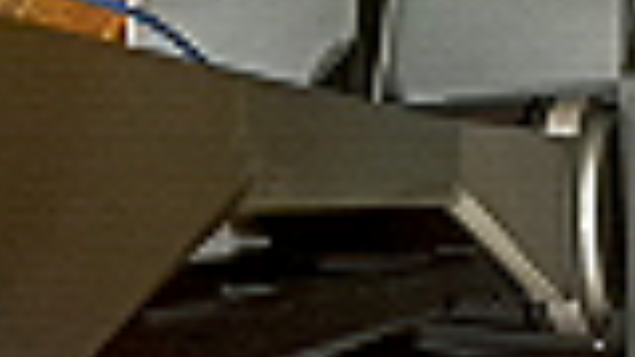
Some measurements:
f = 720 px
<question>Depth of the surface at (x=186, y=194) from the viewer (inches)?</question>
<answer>That's 5.9 inches.</answer>
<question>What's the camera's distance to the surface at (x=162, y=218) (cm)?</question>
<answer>14.5 centimeters or so.</answer>
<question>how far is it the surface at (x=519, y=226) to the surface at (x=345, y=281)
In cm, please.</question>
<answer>The distance is about 8.9 centimeters.</answer>
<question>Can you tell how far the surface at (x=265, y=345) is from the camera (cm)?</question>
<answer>19.7 centimeters from the camera.</answer>
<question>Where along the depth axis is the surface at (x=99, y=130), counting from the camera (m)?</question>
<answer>About 0.133 meters.</answer>
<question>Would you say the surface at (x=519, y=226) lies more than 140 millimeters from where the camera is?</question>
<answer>yes</answer>
